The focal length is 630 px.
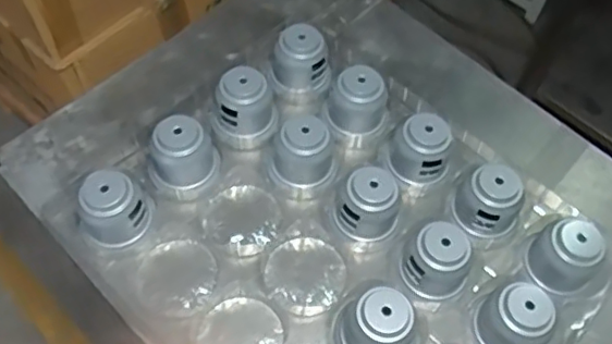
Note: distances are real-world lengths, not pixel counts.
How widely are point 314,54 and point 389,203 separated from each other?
0.795 ft

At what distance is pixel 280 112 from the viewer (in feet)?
2.864

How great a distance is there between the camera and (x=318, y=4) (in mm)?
1016

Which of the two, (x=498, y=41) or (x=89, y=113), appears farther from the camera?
(x=498, y=41)

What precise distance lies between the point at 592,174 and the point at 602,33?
107.2 cm

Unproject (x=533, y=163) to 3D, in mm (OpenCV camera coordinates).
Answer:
(312, -11, 868)

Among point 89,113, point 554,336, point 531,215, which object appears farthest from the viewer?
point 89,113

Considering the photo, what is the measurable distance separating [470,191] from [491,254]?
9.8cm

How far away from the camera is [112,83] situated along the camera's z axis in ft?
3.038

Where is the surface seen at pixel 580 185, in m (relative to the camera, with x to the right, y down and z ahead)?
(0.368, 0.018, 0.846)

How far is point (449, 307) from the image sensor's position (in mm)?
740

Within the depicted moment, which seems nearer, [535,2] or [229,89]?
[229,89]

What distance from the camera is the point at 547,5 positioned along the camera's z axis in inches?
81.37

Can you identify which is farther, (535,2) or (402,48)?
(535,2)

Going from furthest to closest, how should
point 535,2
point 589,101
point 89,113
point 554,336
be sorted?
point 535,2
point 589,101
point 89,113
point 554,336

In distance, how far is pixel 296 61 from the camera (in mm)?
845

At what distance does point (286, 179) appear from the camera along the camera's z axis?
0.805 metres

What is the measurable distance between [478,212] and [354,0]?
1.433ft

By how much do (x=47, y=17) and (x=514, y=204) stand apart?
2.779 feet

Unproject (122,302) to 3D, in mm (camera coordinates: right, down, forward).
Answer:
(-215, 152, 738)

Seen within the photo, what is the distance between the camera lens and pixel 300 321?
2.359ft

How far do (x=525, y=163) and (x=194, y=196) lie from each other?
0.451 metres

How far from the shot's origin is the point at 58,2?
1.075m
